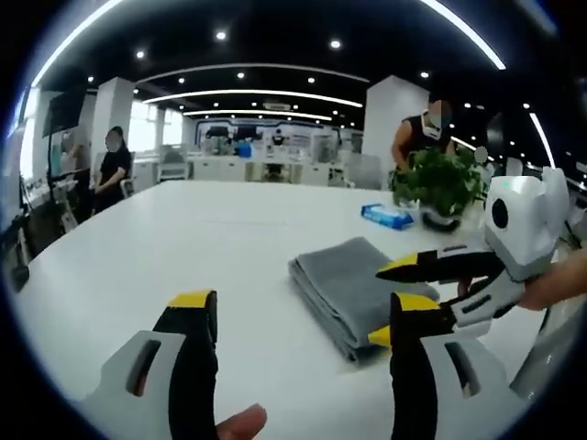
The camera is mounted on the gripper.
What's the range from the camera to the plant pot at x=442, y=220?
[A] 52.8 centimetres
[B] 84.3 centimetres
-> [A]
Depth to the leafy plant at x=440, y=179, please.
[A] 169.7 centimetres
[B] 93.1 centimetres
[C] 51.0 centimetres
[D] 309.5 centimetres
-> [C]
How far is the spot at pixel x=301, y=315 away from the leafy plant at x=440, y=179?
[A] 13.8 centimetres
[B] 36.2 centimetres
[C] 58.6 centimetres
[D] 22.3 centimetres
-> [C]
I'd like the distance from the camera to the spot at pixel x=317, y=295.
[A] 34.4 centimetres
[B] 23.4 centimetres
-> [B]
